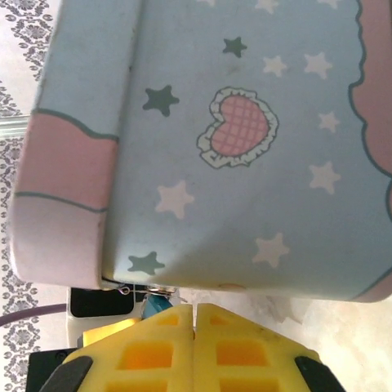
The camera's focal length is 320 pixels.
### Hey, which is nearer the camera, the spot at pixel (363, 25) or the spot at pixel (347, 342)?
the spot at pixel (363, 25)

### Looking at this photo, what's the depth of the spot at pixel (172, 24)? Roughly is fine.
72 mm

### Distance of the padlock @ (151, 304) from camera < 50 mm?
no

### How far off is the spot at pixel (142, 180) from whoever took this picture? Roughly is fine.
65 mm

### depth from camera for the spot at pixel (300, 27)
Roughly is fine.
75 mm

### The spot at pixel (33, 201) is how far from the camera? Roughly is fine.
63 mm

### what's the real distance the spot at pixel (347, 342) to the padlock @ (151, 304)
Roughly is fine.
84 mm

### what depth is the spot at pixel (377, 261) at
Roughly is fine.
68 mm

